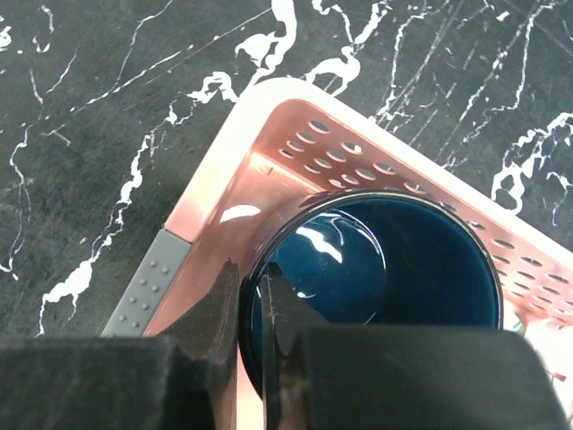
Does the point at (569, 18) lie farther from the camera than the point at (144, 275)?
A. No
B. Yes

B

If you stretched a string from the point at (403, 178) straight to the point at (336, 39), how long would it be?
A. 179mm
B. 291mm
C. 473mm
D. 110mm

D

The point at (566, 100) and the point at (403, 178): which of them is farther from the lens?
A. the point at (403, 178)
B. the point at (566, 100)

B

Checking: how far is the point at (70, 231) from my camera right now?
A. 369mm
B. 187mm

B

Depth difference? the point at (336, 39) vs. the point at (396, 169).
A. 38mm
B. 73mm

B

How far is it from the point at (566, 100) over to the point at (70, 231)?
A. 529mm
B. 303mm
C. 924mm

B

